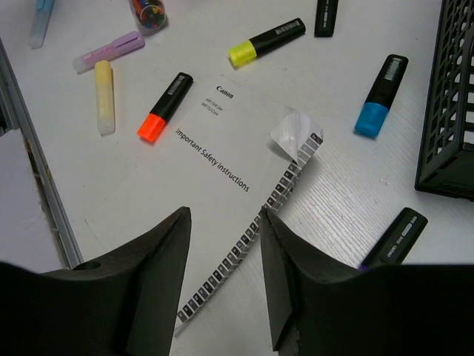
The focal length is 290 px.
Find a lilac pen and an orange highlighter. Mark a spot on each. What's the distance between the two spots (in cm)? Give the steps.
Lilac pen: pixel (109, 52), depth ≈ 44.0 cm
Orange highlighter: pixel (164, 107), depth ≈ 37.8 cm
Offset in the image plane ≈ 14.3 cm
Depth offset = 44.0 - 37.8 = 6.2 cm
Distance = sqrt(offset in the image plane^2 + depth offset^2) = sqrt(14.3^2 + 6.2^2) = 15.6 cm
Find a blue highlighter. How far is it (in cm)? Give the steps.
Location: (381, 97)
Edge pixels: (370, 90), (392, 100)
Span in pixels = sqrt((392 - 370)^2 + (100 - 90)^2) = 24 px
Physical span ≈ 2.6 cm
Depth = focal length * physical span / span in pixels = 290 * 2.6 / 24 = 31.4 cm
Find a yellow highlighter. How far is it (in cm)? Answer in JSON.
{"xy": [266, 41], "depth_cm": 37.8}
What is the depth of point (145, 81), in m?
0.421
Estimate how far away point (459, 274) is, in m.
0.033
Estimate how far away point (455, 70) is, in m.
0.257
